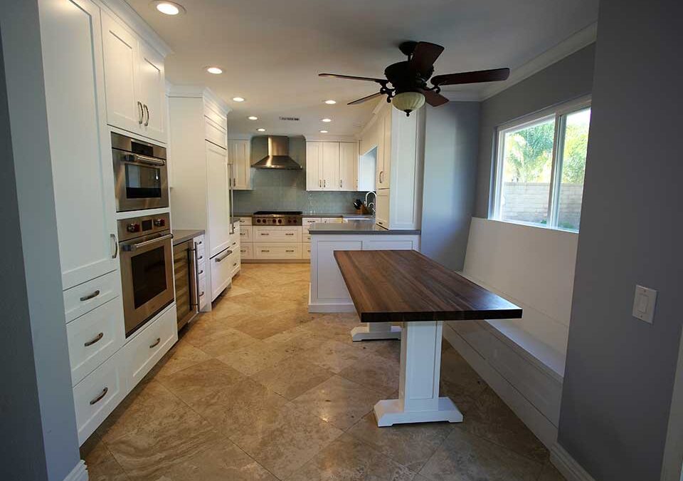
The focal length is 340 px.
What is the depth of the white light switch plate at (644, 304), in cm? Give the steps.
Opposite edges: (646, 287), (641, 320)
Real size ~ 12.4 cm
Size in the image = sqrt((646 - 641)**2 + (320 - 287)**2) = 33 px
Depth = focal length * real size / size in the image = 340 * 12.4 / 33 = 127.8 cm
